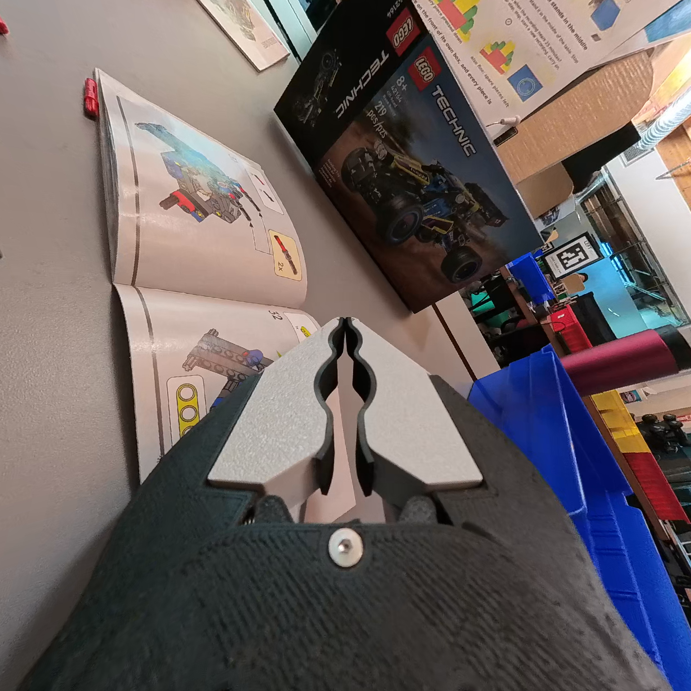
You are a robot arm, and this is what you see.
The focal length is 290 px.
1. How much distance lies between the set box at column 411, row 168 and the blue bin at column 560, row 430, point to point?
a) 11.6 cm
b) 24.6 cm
b)
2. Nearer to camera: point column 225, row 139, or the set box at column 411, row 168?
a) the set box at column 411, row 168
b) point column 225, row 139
b)
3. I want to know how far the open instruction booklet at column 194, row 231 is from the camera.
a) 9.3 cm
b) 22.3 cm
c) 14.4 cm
c)
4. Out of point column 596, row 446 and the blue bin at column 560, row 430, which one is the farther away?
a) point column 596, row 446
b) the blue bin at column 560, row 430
a)
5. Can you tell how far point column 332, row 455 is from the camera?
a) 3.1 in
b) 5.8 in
a)
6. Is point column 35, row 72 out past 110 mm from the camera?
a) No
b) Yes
b)
